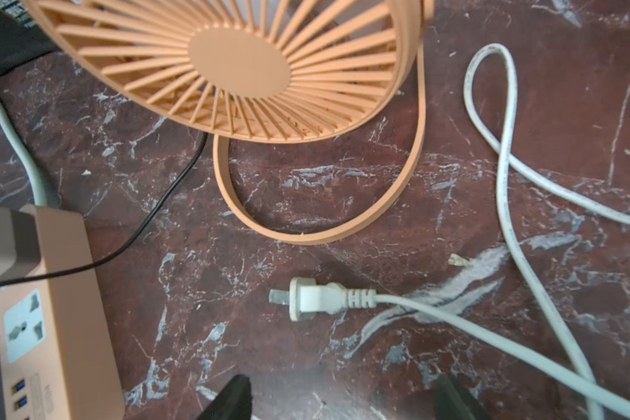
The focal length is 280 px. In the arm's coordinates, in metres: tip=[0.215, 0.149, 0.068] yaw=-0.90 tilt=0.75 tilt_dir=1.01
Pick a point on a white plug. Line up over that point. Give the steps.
White plug: pixel (313, 301)
Going straight down, the gripper lands at: (380, 353)
Offset right in the picture ≈ -0.028 m
Offset up in the picture ≈ 0.025 m
Picture right, in the arm's axes = (cos(yaw), sin(yaw)) = (cos(-0.90), sin(-0.90)) = (0.622, -0.783)
Picture up, in the arm's axes = (-sin(yaw), cos(yaw)) = (0.783, 0.622)
Move = offset right * picture right + offset up * picture up = -0.028 * (0.622, -0.783) + 0.025 * (0.783, 0.622) = (0.002, 0.037) m
New position = tip + move = (0.215, 0.149) + (0.002, 0.037) = (0.217, 0.186) m
Length of the move = sqrt(0.002^2 + 0.037^2) = 0.037 m
Lined up before moving (within 0.02 m)? 0.037 >= 0.02, so no
